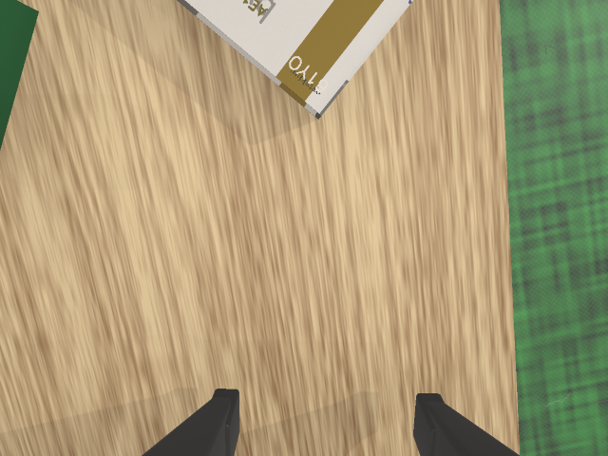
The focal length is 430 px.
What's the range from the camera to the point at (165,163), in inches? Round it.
7
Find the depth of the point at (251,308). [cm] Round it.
19
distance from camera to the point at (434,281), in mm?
184
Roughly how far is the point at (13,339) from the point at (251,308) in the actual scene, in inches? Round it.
4
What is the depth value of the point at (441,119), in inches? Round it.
7
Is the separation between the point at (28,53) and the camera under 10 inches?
yes
